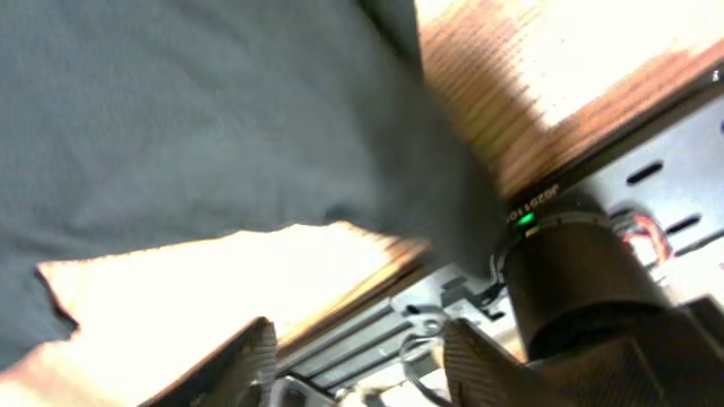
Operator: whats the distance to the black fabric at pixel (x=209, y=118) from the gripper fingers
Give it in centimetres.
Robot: 16.6
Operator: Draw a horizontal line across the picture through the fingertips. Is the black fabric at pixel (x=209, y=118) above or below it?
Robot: above
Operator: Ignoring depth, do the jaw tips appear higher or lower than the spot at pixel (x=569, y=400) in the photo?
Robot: higher
